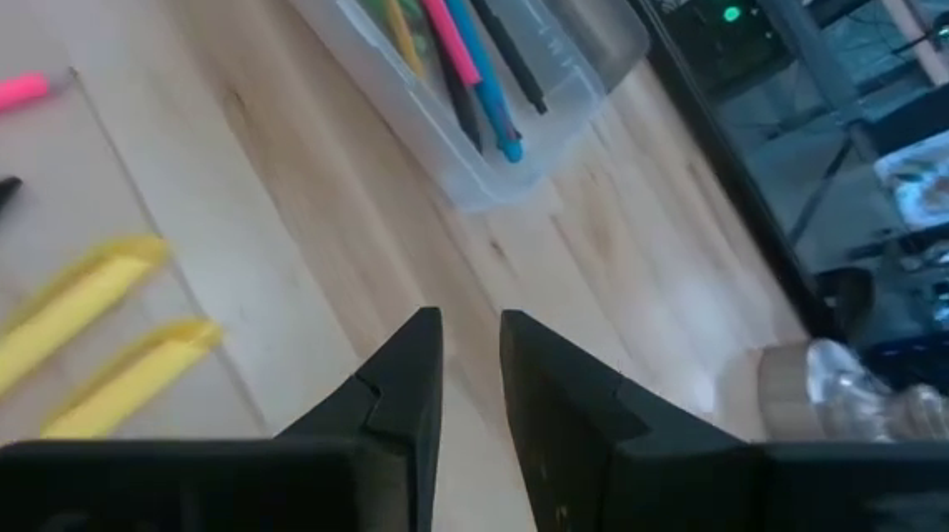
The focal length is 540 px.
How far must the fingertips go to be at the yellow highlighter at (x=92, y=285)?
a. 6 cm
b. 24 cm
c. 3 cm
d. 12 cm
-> d
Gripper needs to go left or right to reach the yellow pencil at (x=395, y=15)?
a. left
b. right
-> a
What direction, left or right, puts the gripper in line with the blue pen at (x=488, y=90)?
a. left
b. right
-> b
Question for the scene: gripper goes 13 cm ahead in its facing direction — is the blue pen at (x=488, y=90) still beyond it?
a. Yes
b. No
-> a
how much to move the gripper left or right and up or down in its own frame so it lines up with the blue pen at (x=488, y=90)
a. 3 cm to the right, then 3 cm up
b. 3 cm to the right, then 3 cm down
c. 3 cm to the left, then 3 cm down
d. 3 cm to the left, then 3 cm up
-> a
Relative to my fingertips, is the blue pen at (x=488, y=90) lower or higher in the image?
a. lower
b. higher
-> b
